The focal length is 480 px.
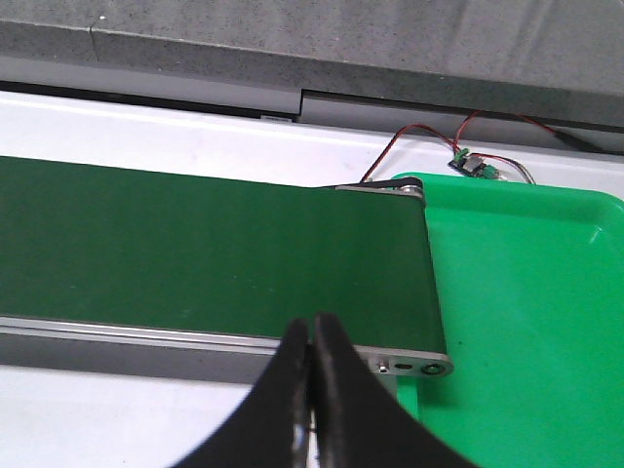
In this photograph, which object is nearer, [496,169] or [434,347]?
[434,347]

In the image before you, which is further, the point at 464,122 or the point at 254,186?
the point at 464,122

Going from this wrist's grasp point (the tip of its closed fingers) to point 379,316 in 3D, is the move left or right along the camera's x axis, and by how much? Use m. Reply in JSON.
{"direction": "right", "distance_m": 0.046}

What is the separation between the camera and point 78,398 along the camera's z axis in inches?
13.39

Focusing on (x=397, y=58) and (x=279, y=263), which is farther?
(x=397, y=58)

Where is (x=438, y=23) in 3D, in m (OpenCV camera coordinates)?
(0.158, -0.243, 0.591)

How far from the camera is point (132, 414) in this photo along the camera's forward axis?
33.7cm

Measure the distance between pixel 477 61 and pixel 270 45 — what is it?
0.751 feet

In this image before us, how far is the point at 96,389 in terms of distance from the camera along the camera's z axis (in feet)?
1.135

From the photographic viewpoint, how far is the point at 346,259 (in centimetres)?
36.3

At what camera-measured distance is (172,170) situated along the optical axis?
505 mm

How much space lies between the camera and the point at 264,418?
0.235 ft

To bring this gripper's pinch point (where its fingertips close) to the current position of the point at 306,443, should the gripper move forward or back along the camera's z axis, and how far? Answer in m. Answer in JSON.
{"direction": "back", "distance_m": 0.052}

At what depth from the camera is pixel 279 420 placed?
0.071 metres

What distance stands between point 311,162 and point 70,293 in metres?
0.293

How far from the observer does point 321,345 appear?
9.5 cm

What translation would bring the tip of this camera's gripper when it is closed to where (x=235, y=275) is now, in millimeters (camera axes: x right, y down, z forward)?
(-55, 6, 227)

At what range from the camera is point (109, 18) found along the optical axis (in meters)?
0.515

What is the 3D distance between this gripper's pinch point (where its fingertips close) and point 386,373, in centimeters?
22.7

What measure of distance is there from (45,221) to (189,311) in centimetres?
13.4

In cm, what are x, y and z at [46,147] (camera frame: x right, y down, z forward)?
(-27.4, -7.8, 50.7)

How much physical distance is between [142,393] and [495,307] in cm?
29.7

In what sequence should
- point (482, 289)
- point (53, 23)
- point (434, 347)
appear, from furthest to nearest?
point (53, 23), point (482, 289), point (434, 347)

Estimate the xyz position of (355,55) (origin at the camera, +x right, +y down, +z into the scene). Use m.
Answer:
(0.050, -0.180, 0.519)

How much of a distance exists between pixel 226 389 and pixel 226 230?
0.118 m

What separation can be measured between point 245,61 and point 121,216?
233mm

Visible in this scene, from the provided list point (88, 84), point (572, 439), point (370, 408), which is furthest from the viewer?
point (88, 84)
